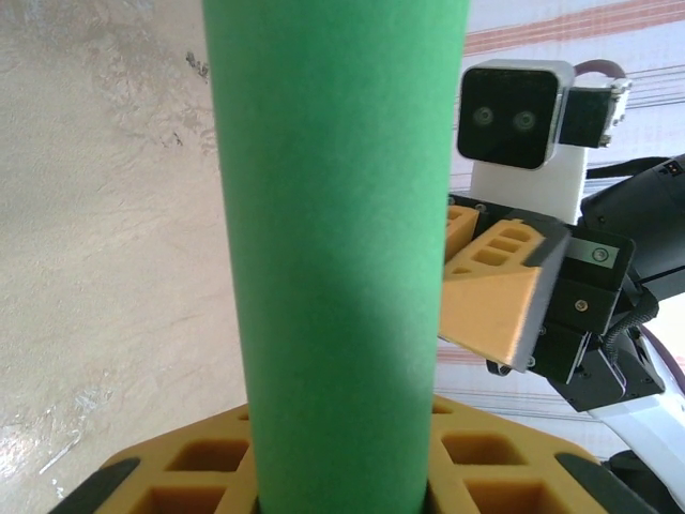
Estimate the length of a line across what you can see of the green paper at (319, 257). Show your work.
Real size ≈ 2.4 cm
Opposite edges: (231, 257), (442, 257)
Size in the image = 442 - 231 = 211 px
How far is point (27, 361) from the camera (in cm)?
21.3
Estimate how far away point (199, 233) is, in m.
0.348
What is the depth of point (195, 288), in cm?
34.1
